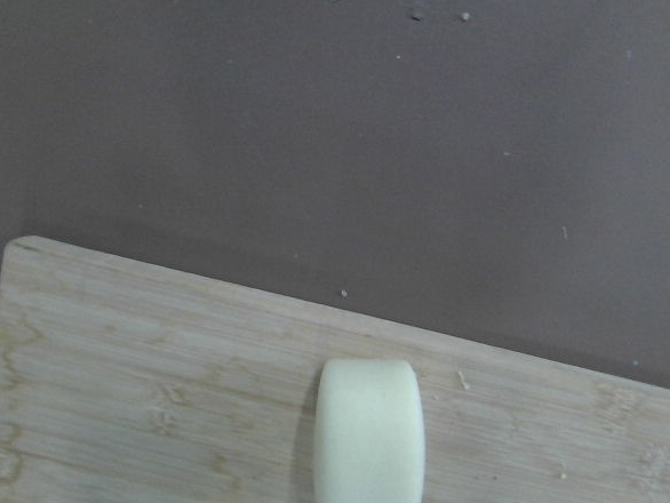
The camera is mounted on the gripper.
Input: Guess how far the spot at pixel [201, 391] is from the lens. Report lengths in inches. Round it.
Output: 8 in.
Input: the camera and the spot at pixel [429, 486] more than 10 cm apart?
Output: Yes.
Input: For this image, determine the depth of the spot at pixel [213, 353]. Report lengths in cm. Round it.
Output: 21 cm.
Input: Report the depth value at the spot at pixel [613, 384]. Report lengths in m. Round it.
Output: 0.21 m.
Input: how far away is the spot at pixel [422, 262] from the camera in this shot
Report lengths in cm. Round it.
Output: 22 cm.
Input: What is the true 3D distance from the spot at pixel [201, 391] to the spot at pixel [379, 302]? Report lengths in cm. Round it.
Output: 8 cm.
